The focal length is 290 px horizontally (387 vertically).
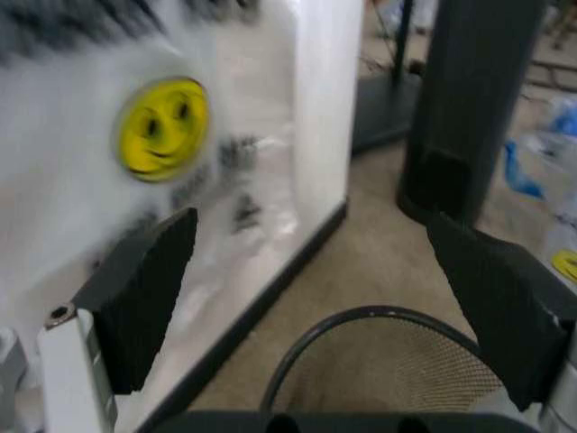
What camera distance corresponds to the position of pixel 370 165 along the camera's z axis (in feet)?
3.298

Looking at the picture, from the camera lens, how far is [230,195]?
1.236ft

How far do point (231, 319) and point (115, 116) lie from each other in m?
0.352

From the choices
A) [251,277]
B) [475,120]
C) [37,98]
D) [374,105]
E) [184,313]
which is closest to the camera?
[37,98]

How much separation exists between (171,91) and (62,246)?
13.3 cm

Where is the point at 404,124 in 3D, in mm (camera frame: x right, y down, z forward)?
(457, -271, 1138)

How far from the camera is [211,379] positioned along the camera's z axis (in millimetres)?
517

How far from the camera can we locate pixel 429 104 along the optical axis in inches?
27.52

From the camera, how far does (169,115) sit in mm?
274

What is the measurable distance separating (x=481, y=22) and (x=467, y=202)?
317 millimetres

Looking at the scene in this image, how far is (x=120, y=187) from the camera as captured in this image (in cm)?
24.6

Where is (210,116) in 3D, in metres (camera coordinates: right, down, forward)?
(-0.084, -0.083, 0.320)

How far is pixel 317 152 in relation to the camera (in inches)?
23.98

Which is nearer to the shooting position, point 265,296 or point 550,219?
point 265,296

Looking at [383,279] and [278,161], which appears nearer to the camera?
[278,161]

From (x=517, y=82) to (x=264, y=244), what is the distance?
2.012 feet

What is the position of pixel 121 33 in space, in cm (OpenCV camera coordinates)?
(-13.1, -10.8, 22.7)

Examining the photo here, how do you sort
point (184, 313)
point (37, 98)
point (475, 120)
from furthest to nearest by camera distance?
point (475, 120) → point (184, 313) → point (37, 98)

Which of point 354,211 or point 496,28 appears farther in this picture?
point 354,211

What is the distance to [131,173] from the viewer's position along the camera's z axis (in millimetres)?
251

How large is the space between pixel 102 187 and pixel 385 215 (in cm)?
73.7

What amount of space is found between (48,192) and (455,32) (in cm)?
71.9

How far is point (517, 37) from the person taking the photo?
57.4 cm
